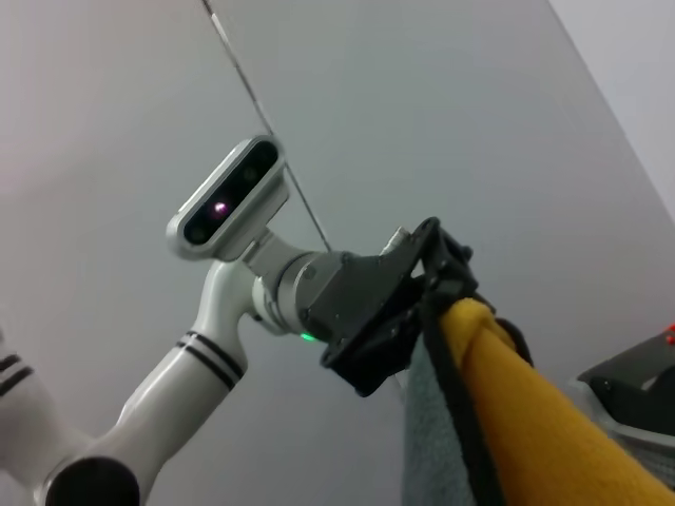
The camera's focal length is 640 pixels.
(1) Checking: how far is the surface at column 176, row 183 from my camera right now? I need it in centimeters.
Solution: Depth: 78.9 cm.
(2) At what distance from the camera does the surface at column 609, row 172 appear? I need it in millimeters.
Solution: The surface at column 609, row 172 sits about 803 mm away.
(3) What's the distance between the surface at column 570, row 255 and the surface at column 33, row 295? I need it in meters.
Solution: Roughly 0.644 m in a straight line.
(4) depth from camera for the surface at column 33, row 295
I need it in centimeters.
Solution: About 76.2 cm from the camera.
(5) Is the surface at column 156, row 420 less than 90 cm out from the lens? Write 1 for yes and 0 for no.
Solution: 1
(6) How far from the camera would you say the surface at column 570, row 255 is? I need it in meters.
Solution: That's 0.781 m.
